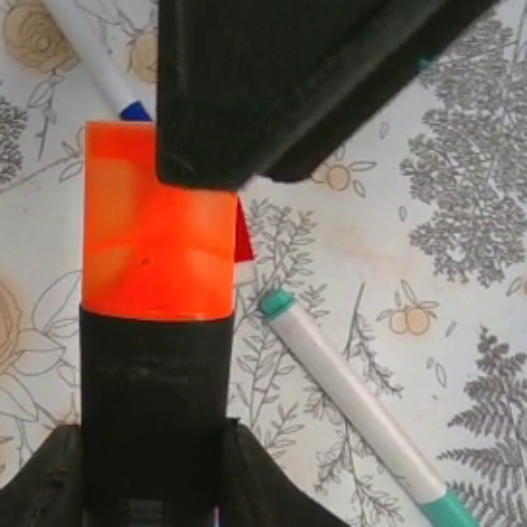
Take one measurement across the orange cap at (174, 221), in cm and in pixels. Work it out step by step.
True span ≈ 2.5 cm
Opposite edges: (86, 219), (234, 223)
Span in the image = √((234 - 86)² + (223 - 219)²) = 148 px
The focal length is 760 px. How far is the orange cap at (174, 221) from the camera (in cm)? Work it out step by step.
Depth = focal length · true span / span in the image = 760 · 2.5 / 148 = 12.8 cm
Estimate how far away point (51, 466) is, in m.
0.119
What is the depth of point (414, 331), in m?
0.282
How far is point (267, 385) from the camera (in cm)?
26.8
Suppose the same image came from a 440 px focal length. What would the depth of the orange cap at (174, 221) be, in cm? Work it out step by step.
Depth = focal length · true span / span in the image = 440 · 2.5 / 148 = 7.4 cm
